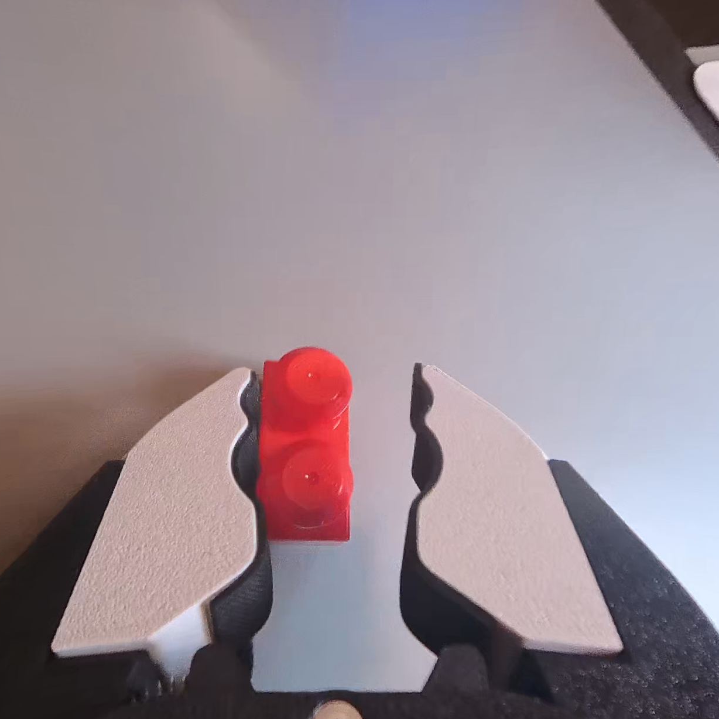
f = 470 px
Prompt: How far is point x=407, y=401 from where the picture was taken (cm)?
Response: ~19.8 centimeters

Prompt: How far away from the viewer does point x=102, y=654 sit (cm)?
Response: ~5.6 centimeters

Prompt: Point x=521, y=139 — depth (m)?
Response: ~0.288 meters

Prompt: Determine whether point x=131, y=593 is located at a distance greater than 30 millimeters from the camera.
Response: yes

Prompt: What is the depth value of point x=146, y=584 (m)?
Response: ~0.065 meters

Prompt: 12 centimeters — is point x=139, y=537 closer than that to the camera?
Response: yes

